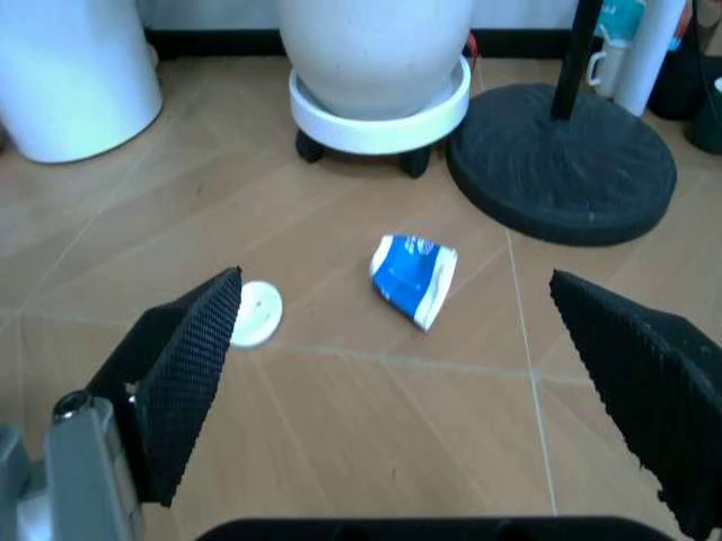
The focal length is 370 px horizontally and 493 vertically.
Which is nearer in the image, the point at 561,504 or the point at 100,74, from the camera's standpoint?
the point at 561,504

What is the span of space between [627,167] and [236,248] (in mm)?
717

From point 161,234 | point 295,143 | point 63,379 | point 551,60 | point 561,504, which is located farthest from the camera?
point 551,60

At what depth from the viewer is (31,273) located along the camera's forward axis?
2.116ft

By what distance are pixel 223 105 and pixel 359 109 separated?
497 millimetres

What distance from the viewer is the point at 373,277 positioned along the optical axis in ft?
1.802

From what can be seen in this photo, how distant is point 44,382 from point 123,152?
0.507 m

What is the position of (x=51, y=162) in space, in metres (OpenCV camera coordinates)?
(-0.733, -0.194, 0.853)

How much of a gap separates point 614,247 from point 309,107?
57.7cm

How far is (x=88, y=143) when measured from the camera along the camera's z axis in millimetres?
840

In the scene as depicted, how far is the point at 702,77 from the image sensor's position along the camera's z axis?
0.736 meters

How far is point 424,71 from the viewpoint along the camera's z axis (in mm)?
635

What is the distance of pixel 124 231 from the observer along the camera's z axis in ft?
2.295

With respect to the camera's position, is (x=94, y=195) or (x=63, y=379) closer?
(x=63, y=379)

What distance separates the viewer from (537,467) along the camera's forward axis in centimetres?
41.3

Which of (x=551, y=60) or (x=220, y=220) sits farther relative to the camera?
(x=551, y=60)

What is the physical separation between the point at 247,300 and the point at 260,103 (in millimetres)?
568

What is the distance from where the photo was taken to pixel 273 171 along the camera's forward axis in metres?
0.785

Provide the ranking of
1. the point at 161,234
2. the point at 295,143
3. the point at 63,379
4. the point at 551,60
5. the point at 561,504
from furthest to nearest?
the point at 551,60 → the point at 295,143 → the point at 161,234 → the point at 63,379 → the point at 561,504

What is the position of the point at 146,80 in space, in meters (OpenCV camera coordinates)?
(-0.534, -0.360, 0.902)

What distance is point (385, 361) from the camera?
19.80 inches

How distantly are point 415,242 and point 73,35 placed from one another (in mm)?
781

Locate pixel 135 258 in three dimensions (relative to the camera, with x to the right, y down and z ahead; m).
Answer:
(-0.404, -0.017, 0.653)
